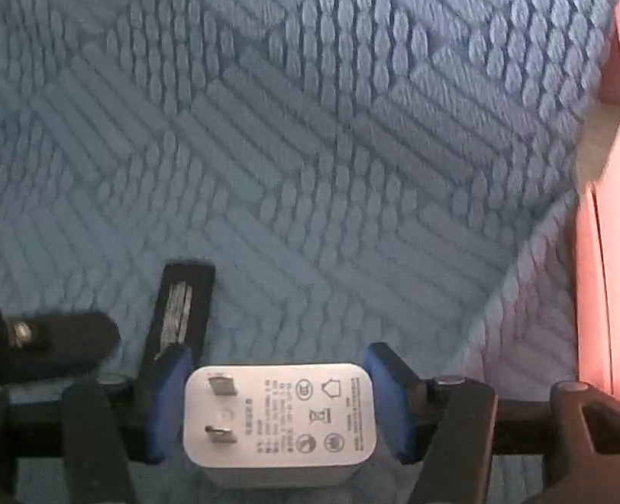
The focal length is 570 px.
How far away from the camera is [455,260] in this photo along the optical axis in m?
0.229

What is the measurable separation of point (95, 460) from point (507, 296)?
182mm

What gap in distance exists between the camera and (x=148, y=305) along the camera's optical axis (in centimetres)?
22.5

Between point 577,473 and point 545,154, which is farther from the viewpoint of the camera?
point 545,154

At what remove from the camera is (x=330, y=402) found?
113 millimetres

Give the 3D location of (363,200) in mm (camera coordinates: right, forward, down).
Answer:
(23, 244, -22)

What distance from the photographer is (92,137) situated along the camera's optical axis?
256 millimetres

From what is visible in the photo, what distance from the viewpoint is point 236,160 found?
0.249 meters

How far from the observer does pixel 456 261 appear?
8.99 inches

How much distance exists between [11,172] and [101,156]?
5.6 cm

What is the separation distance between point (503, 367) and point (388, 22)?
0.135m

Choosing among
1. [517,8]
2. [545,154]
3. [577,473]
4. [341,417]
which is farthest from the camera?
[545,154]

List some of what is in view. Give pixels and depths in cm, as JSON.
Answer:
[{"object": "white charger plug", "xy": [276, 424], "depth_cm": 11.1}]

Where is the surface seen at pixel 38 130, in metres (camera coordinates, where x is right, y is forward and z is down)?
(-0.138, 0.260, -0.061)

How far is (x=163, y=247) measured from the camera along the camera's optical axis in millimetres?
246

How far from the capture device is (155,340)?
207 millimetres

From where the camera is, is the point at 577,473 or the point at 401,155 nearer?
the point at 577,473

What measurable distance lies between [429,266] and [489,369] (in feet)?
0.167
